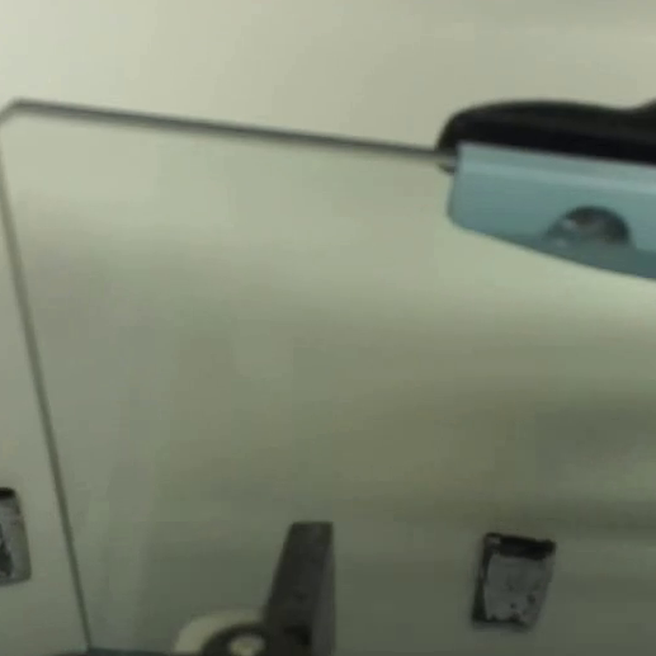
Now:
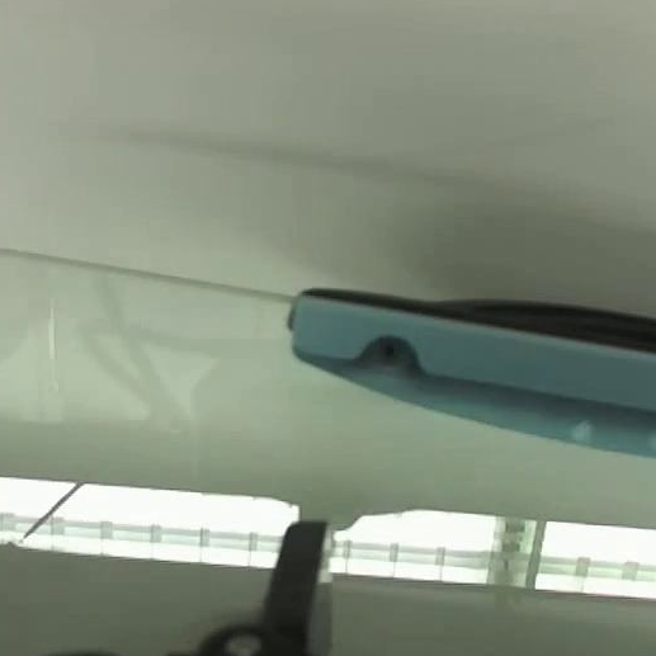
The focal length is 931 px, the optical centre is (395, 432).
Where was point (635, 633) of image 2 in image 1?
out of view
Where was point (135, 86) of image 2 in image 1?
out of view
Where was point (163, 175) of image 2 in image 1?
out of view
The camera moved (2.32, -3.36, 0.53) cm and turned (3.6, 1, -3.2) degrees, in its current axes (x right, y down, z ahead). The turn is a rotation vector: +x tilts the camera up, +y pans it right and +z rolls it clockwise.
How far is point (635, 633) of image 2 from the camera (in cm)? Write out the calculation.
Match in image 1: out of view, so can't triangulate
Estimated depth ≈ 23.2 cm
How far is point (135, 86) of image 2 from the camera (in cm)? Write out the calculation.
Match in image 1: out of view, so can't triangulate
Estimated depth ≈ 18.8 cm
